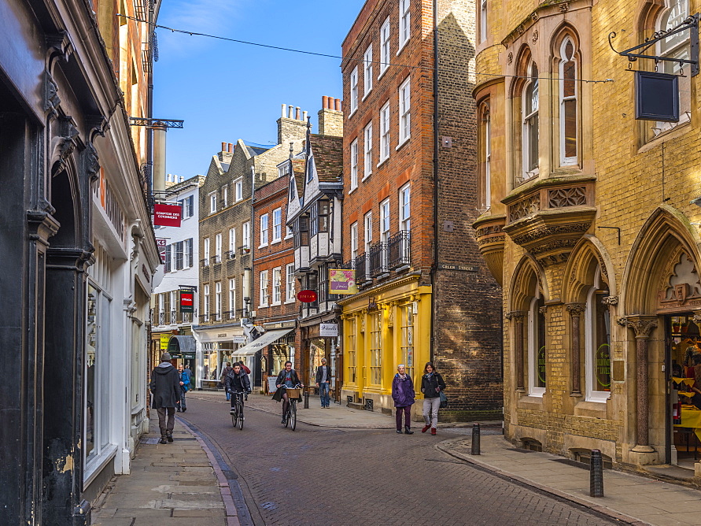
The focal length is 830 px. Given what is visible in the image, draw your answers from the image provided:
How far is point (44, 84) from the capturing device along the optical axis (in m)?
6.13

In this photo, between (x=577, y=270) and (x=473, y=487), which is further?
(x=577, y=270)

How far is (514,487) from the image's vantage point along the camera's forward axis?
1154 centimetres

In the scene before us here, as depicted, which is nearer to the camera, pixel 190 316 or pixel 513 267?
pixel 513 267

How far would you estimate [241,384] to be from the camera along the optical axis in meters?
21.4

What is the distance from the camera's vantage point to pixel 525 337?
17.2 m

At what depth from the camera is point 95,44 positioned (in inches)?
298

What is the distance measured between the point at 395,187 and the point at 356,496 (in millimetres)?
16931

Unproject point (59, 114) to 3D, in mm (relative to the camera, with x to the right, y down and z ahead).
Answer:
(-2345, -1195, 6738)

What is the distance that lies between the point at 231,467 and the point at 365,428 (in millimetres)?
8464

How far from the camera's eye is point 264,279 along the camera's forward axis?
46.5 meters

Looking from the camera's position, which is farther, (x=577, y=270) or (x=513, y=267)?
(x=513, y=267)

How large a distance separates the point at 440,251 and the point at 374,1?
11.1 m

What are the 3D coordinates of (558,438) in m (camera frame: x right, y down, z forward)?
(3.78, 3.19, 15.05)

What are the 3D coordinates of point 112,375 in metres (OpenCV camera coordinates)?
(-3.60, 1.71, 12.67)

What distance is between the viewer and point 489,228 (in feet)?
59.2

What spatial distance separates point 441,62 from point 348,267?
31.6 ft

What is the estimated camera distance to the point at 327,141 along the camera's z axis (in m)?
36.7

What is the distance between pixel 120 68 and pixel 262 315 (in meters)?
33.1

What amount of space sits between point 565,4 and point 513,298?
597cm

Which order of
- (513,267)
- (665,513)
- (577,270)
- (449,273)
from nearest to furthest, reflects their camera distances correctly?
(665,513)
(577,270)
(513,267)
(449,273)

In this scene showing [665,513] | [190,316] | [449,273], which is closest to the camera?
[665,513]

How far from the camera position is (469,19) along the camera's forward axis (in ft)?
83.4
